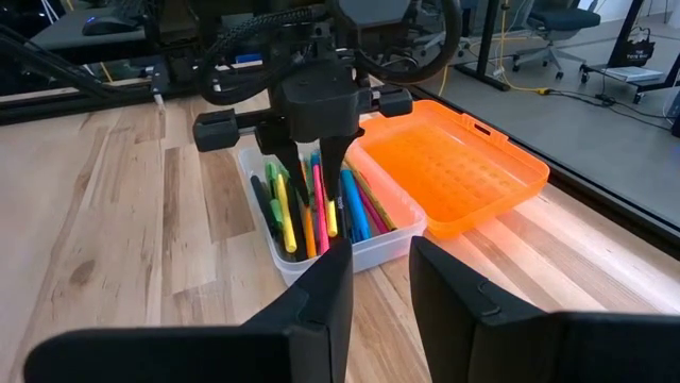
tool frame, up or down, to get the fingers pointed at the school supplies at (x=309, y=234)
down

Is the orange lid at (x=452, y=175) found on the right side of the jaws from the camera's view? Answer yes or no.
yes

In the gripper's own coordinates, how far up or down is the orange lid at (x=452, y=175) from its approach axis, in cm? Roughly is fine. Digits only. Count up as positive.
-6

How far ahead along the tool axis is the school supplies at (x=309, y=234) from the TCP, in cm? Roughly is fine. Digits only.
18

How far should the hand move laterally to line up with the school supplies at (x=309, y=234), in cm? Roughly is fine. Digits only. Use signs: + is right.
-4

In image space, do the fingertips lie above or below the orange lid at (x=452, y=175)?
below

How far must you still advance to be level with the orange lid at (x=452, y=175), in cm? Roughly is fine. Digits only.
27

